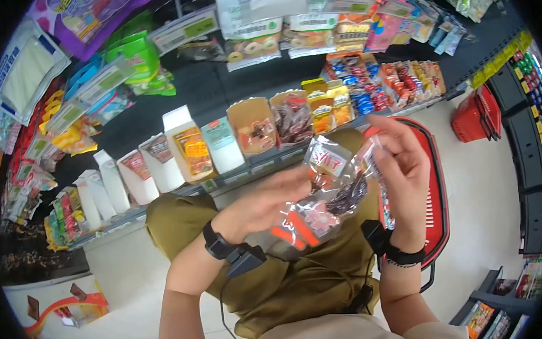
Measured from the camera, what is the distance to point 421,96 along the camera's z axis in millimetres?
653

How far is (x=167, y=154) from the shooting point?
0.59 meters

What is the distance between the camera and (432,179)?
477mm

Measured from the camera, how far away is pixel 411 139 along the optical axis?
0.17m

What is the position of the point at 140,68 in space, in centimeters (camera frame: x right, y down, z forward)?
(-22.7, -17.7, 24.5)

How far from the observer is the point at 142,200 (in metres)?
0.56

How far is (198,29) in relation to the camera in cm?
18.5

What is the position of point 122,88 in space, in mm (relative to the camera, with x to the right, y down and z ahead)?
(-338, -187, 312)

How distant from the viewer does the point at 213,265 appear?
0.908 ft

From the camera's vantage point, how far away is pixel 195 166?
0.60 m

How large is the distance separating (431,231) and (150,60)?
883mm

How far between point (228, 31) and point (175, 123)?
0.977 feet

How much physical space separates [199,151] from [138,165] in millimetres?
219

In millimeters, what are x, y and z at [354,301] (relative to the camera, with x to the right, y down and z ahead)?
(179, 281, 312)

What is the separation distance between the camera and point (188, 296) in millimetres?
254
